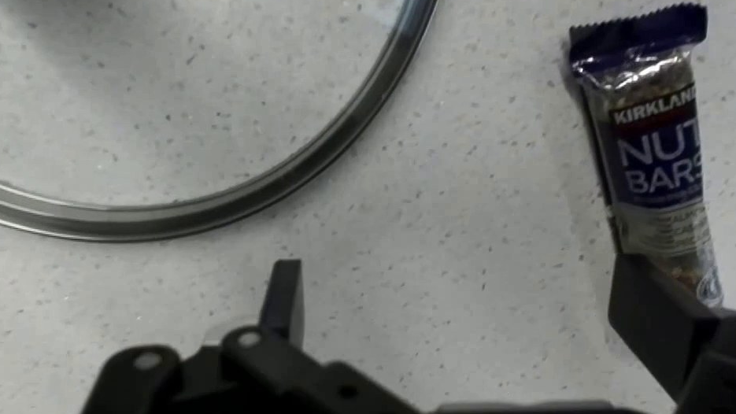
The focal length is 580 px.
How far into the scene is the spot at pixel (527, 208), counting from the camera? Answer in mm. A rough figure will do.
263
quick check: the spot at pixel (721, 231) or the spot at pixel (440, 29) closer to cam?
spot at pixel (440, 29)
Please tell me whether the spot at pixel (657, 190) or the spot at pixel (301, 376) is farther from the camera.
spot at pixel (657, 190)
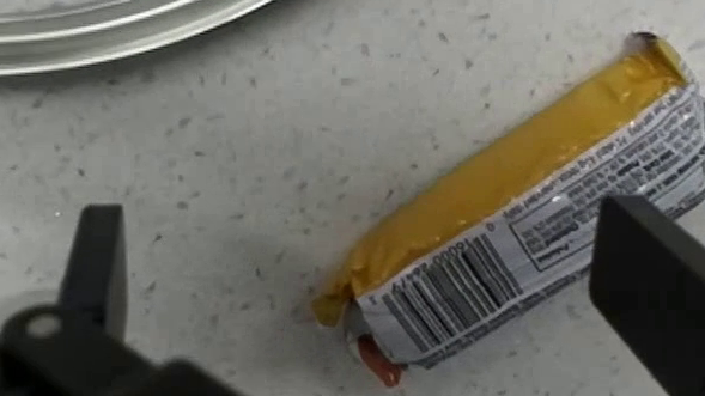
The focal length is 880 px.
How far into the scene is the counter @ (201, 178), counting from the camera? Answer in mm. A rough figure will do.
238
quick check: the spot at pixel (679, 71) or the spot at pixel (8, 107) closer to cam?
spot at pixel (8, 107)
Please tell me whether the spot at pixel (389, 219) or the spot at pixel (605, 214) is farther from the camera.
spot at pixel (389, 219)
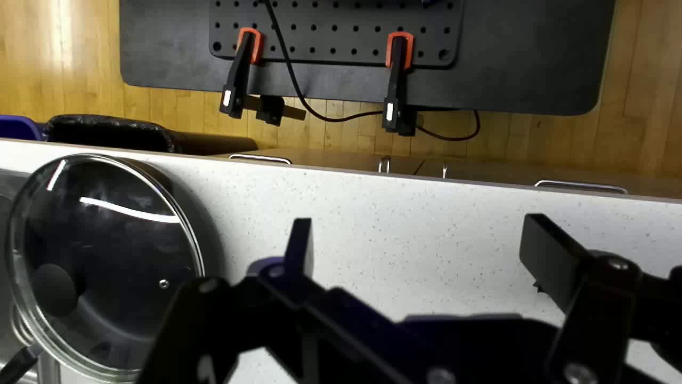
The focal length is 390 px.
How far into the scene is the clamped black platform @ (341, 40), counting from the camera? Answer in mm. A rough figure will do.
463
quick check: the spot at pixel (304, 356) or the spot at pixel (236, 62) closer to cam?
spot at pixel (304, 356)
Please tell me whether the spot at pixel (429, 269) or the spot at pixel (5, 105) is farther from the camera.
spot at pixel (5, 105)
